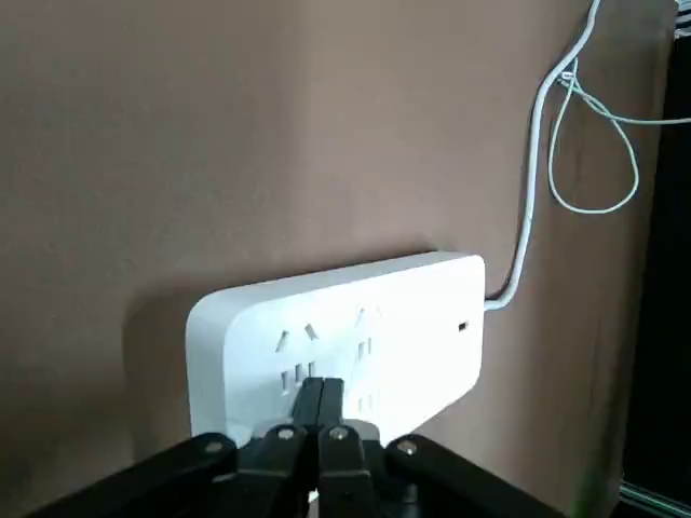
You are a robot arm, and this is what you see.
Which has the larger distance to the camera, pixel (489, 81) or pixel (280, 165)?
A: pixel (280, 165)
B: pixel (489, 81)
B: pixel (489, 81)
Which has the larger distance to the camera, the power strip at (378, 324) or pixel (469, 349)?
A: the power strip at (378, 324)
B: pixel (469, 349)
B: pixel (469, 349)
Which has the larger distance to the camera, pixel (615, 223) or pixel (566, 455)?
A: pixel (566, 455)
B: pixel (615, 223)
B: pixel (615, 223)
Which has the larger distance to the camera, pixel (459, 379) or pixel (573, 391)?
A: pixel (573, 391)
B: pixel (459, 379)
A: pixel (573, 391)
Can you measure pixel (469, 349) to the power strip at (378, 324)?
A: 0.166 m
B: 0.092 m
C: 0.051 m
B: 0.092 m
